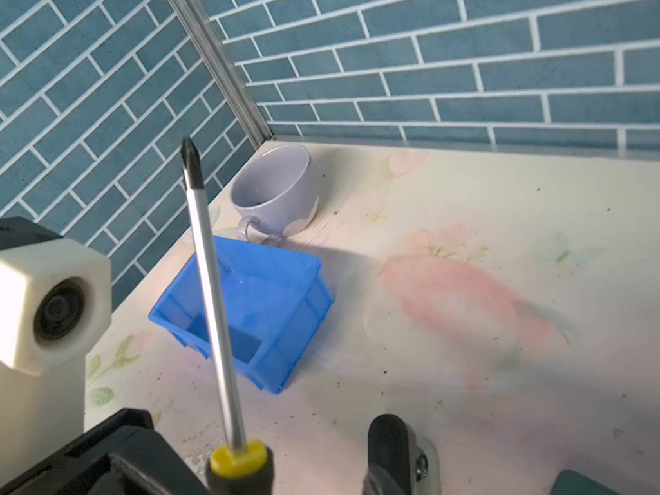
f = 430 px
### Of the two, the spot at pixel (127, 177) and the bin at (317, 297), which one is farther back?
spot at pixel (127, 177)

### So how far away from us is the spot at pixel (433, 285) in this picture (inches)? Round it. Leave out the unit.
19

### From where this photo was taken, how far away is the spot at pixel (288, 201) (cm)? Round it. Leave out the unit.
55

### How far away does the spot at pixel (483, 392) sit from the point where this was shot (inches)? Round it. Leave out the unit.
15

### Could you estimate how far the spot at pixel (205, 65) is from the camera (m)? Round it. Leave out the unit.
0.75

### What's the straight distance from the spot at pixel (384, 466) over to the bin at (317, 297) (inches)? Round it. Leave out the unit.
8

